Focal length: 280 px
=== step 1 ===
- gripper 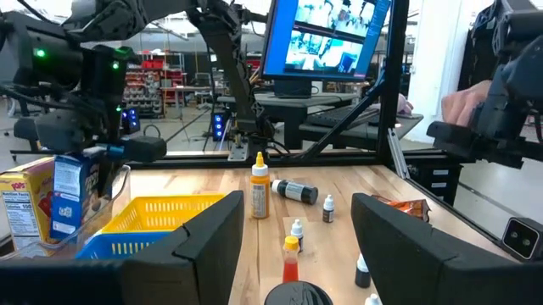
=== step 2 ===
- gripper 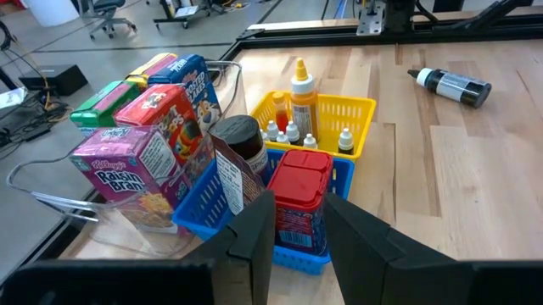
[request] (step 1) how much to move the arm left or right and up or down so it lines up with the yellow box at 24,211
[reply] The offset is 318 millimeters left and 124 millimeters down.
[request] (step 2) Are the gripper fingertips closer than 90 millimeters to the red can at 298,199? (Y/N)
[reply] N.
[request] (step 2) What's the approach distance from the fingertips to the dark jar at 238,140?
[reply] It's 134 millimeters.
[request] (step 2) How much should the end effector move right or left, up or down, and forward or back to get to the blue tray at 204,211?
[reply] It needs 86 millimeters left, 104 millimeters down and 160 millimeters forward.
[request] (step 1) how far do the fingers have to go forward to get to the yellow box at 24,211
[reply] 192 millimeters from the fingertips.
